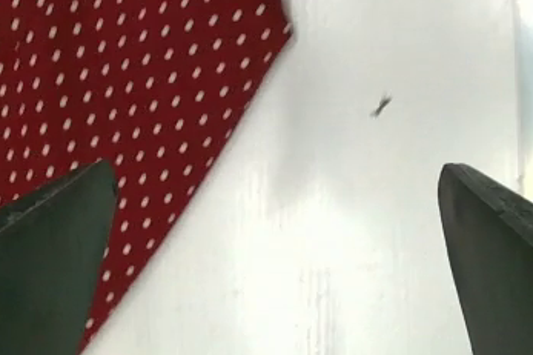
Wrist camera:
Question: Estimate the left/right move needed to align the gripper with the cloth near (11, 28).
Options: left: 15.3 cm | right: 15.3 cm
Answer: left: 15.3 cm

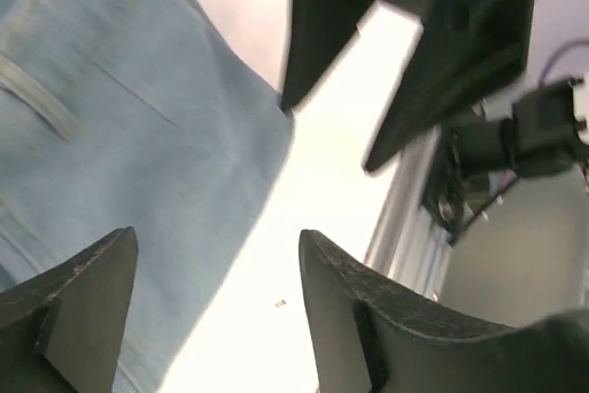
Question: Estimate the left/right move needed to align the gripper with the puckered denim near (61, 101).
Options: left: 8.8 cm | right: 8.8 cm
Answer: left: 8.8 cm

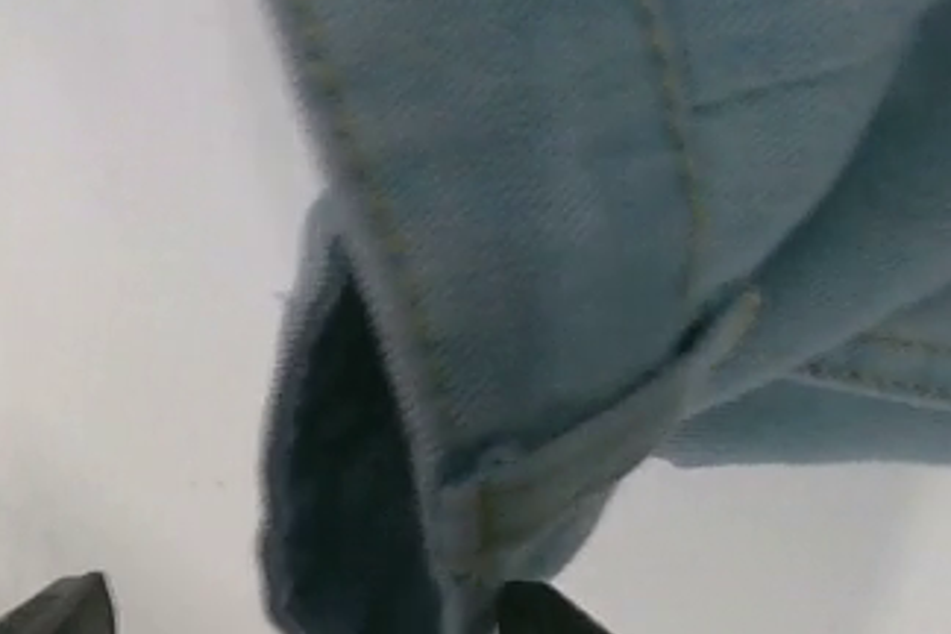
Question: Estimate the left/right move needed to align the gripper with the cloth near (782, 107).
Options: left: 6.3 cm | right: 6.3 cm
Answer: right: 6.3 cm

